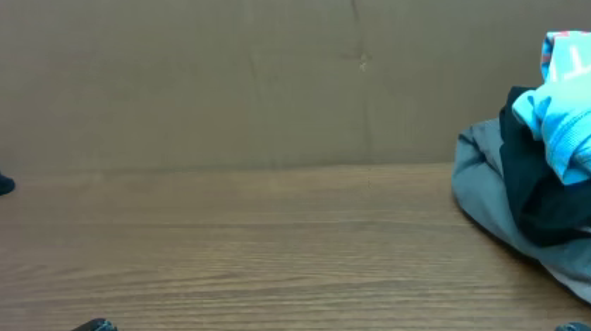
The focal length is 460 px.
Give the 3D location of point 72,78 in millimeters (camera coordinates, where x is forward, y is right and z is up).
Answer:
(731, -338, 133)

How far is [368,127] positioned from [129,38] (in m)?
0.36

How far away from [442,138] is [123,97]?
478 millimetres

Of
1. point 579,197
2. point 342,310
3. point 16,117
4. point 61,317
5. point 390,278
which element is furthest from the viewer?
point 16,117

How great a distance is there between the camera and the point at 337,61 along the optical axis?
2.000ft

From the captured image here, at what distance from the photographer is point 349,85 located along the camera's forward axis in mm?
620

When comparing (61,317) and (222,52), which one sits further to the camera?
(222,52)

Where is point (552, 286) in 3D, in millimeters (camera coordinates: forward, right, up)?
(357, 212, -100)

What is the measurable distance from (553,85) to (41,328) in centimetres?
49.2

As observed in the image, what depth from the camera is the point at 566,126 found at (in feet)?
1.03

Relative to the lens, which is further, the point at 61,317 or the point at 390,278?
the point at 61,317

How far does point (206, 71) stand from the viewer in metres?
0.67

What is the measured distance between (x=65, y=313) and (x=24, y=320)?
3.8 centimetres

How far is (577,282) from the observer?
0.33m

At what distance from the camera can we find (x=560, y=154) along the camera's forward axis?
318 millimetres

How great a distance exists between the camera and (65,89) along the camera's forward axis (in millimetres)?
743

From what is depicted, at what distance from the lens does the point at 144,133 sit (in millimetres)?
739

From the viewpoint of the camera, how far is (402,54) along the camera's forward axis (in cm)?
58.3

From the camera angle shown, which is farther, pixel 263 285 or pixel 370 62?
pixel 370 62

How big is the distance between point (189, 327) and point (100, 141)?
47.2cm

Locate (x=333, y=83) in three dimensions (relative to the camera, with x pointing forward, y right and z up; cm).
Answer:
(62.4, 5.3, 11.1)

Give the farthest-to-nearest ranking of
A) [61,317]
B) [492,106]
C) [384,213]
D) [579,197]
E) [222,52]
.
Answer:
[222,52] > [492,106] > [384,213] > [61,317] > [579,197]

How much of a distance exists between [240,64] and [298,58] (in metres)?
0.08
